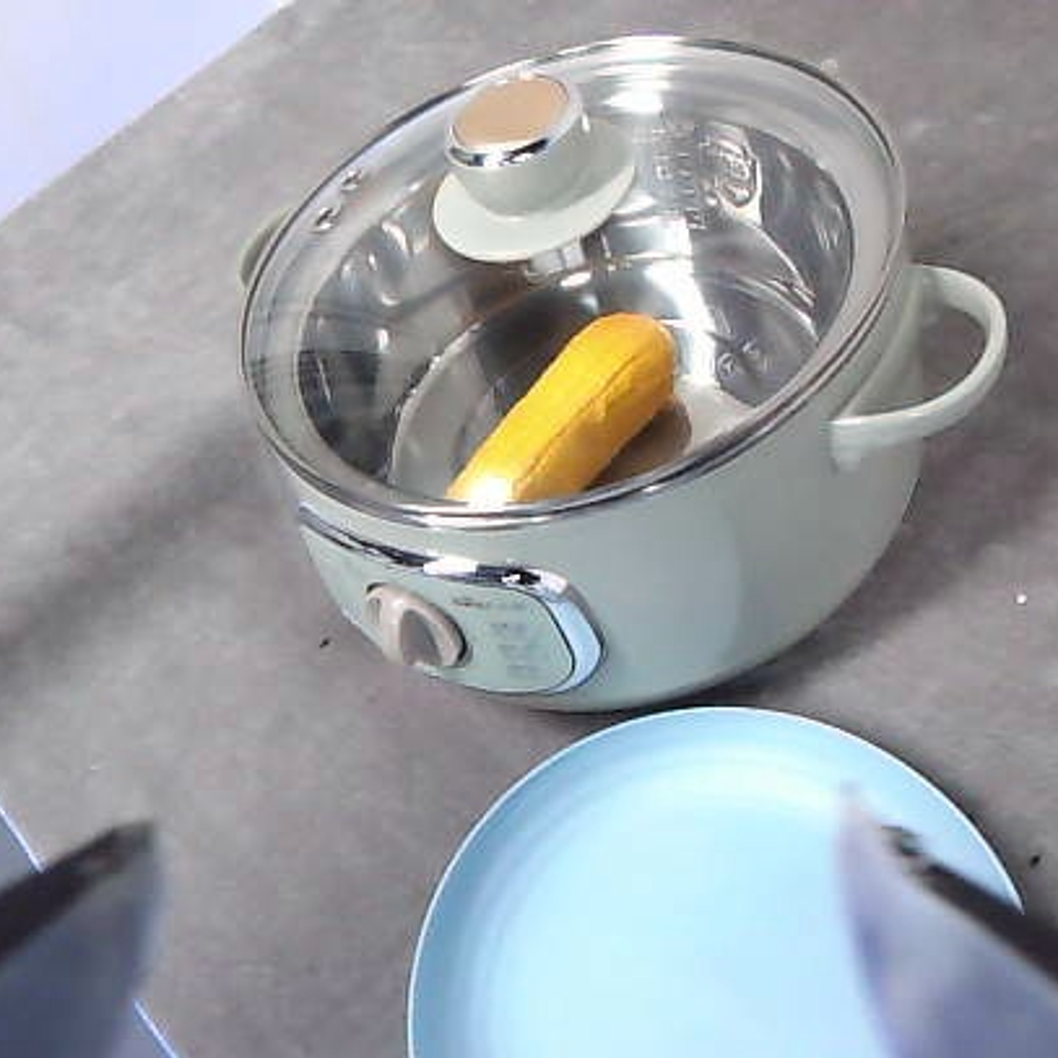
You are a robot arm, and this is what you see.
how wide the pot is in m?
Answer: Around 0.236m.
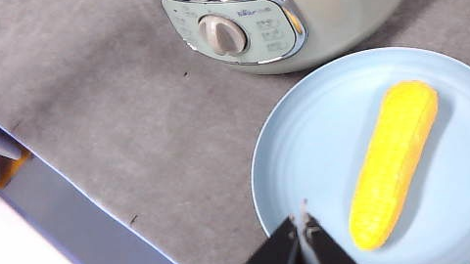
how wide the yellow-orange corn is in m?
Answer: Around 0.036m.
